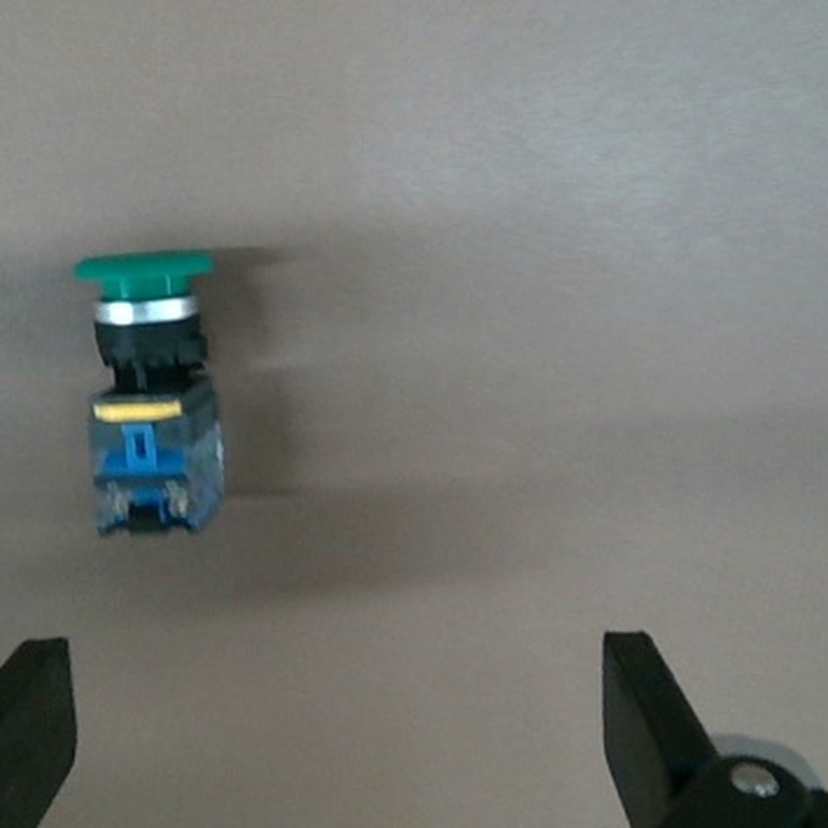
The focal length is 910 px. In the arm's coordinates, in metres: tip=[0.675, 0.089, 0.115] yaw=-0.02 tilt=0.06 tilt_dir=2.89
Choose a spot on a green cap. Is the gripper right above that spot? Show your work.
Green cap: at (136, 278)
Spot straight below the gripper: (381, 474)
Error right in the picture ~ -0.065 m
Error up in the picture ~ 0.064 m
Picture right, in the arm's axes = (cos(yaw), sin(yaw)) = (cos(-0.02), sin(-0.02)) = (1.000, -0.020)
Picture up, in the arm's axes = (-sin(yaw), cos(yaw)) = (0.020, 1.000)
Move = error right * picture right + error up * picture up = -0.065 * (1.000, -0.020) + 0.064 * (0.020, 1.000) = (-0.064, 0.065) m
Goal = tip + move = (0.675, 0.089) + (-0.064, 0.065) = (0.611, 0.154) m
Distance to move = sqrt((-0.064)**2 + 0.065**2) = 0.091 m
Lined up (within 0.02 m)? 0.091 >= 0.02, so no
